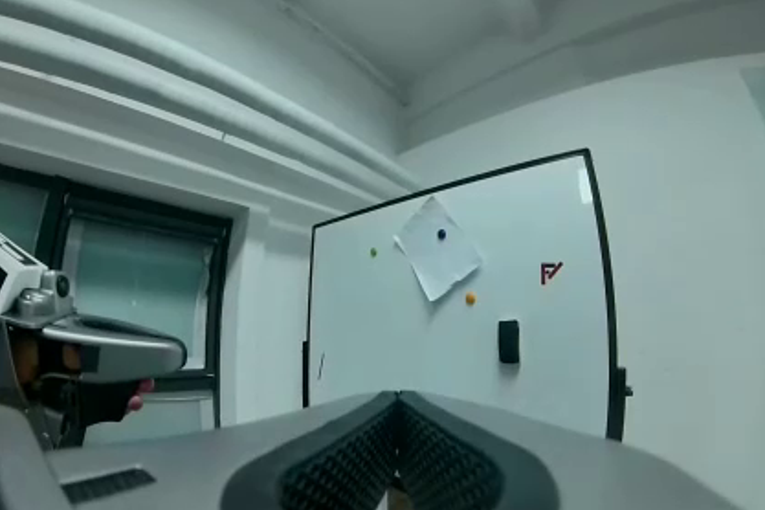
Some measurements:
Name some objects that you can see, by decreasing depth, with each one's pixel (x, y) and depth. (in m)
white paper sheet: [441, 254]; 0.890 m
black whiteboard eraser: [509, 329]; 0.691 m
whiteboard: [531, 332]; 0.677 m

